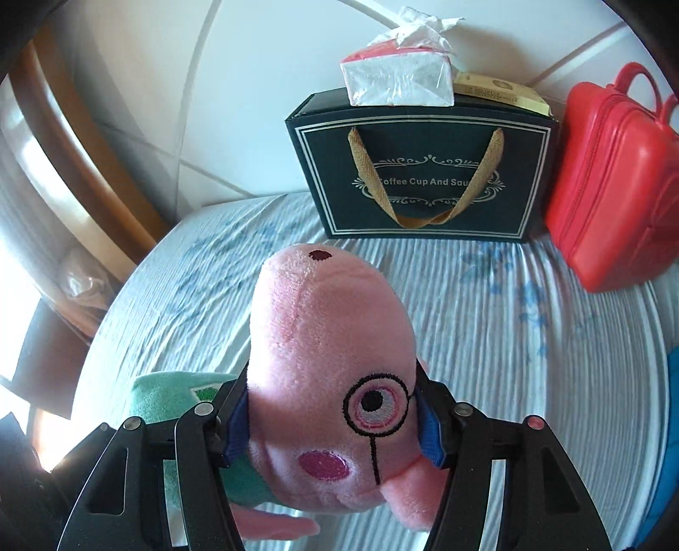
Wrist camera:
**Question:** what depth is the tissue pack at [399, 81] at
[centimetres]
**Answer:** 14.9

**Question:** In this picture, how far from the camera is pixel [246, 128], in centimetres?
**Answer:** 36.4

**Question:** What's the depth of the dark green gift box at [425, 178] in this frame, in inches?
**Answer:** 9.7

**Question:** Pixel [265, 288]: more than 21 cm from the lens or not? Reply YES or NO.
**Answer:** NO.

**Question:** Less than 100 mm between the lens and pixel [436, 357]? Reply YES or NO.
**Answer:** NO.

